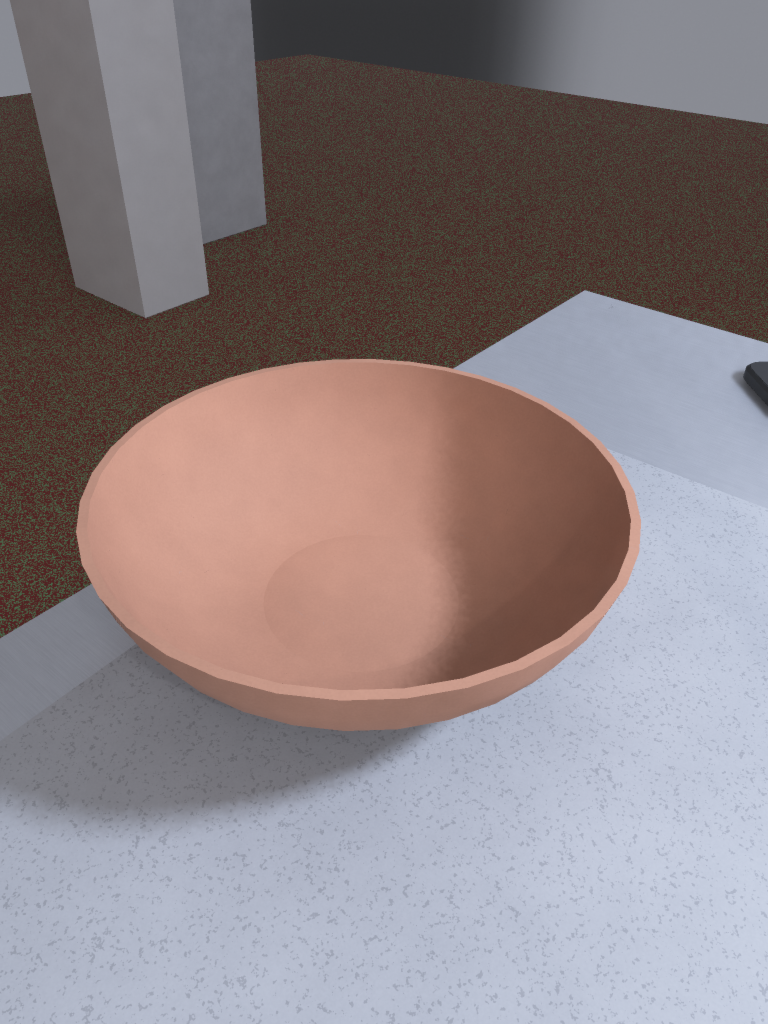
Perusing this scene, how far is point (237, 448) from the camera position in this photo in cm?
30.4

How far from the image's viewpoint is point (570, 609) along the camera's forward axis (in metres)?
0.242

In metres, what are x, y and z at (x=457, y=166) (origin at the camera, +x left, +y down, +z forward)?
(-0.303, -1.424, 3.201)

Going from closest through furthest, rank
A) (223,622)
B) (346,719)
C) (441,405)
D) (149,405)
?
(346,719)
(223,622)
(441,405)
(149,405)

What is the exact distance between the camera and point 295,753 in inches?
9.07

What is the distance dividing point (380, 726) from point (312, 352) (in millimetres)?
1697

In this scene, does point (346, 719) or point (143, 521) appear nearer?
point (346, 719)

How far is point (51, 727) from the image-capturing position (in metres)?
0.236

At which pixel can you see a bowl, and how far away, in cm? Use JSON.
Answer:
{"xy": [358, 540], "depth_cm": 30.3}

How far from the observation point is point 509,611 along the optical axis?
266 mm

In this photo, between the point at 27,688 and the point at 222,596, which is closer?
the point at 27,688

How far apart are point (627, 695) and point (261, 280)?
6.876ft

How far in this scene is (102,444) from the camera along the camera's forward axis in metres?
1.499

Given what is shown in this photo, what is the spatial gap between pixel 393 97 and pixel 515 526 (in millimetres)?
4699

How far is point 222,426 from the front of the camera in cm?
30.0

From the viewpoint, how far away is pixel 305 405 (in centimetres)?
31.6

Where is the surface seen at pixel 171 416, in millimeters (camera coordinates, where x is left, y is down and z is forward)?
(77, -35, 283)

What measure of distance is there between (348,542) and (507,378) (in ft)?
0.547
